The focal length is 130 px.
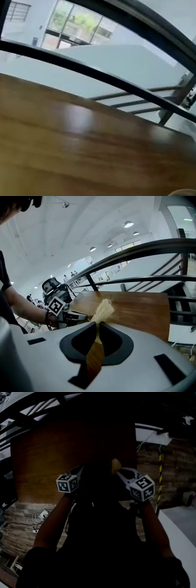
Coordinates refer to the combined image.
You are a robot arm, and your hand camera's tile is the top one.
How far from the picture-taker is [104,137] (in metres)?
0.26

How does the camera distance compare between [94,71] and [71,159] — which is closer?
[71,159]

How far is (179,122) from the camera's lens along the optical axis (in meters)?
2.88

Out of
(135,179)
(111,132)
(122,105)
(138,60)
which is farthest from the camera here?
(122,105)

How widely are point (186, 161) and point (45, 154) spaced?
327 millimetres

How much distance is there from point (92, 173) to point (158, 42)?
39.6cm

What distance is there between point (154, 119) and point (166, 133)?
6.407 feet

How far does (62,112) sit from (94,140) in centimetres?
9.8

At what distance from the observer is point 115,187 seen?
16.5 cm

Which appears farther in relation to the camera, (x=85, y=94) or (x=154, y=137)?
(x=85, y=94)

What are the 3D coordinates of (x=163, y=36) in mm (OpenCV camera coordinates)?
(173, -197, 365)

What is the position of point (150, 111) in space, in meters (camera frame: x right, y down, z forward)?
(0.856, 0.199, 2.107)

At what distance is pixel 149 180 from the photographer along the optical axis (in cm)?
18.6

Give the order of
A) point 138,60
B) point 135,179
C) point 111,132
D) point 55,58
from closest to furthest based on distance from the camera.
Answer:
point 135,179 < point 111,132 < point 55,58 < point 138,60

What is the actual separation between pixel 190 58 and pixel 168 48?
8.5 centimetres

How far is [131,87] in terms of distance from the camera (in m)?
0.47

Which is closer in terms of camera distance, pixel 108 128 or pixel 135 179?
pixel 135 179

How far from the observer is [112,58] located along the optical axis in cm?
191.3

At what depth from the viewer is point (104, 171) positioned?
19.0cm

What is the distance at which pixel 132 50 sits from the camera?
6.069 ft

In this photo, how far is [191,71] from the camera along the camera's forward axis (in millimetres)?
412

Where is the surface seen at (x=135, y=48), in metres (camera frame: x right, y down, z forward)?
(0.467, -0.707, 1.832)

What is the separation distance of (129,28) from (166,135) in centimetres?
34.2
